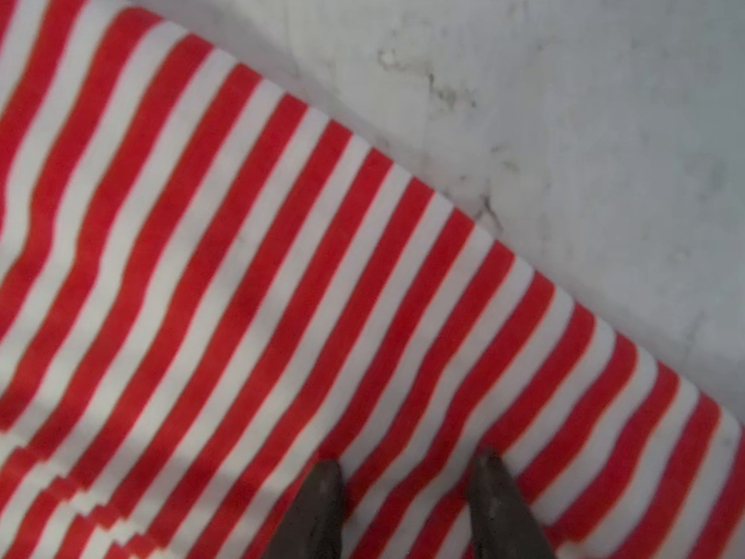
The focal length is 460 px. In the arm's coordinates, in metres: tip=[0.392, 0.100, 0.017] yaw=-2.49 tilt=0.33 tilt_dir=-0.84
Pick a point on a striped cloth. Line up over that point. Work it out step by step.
Striped cloth: at (115, 292)
Spot straight below the gripper: (406, 486)
Offset right in the picture ≈ -0.055 m
Offset up in the picture ≈ 0.040 m
Picture right, in the arm's axes = (cos(yaw), sin(yaw)) = (cos(-2.49), sin(-2.49)) = (-0.795, -0.606)
Picture up, in the arm's axes = (-sin(yaw), cos(yaw)) = (0.606, -0.795)
Move = offset right * picture right + offset up * picture up = -0.055 * (-0.795, -0.606) + 0.040 * (0.606, -0.795) = (0.068, 0.002) m
New position = tip + move = (0.392, 0.100) + (0.068, 0.002) = (0.460, 0.102) m
Distance to move = sqrt(0.068^2 + 0.002^2) = 0.068 m
Already lined up (within 0.02 m)? 0.068 >= 0.02, so no
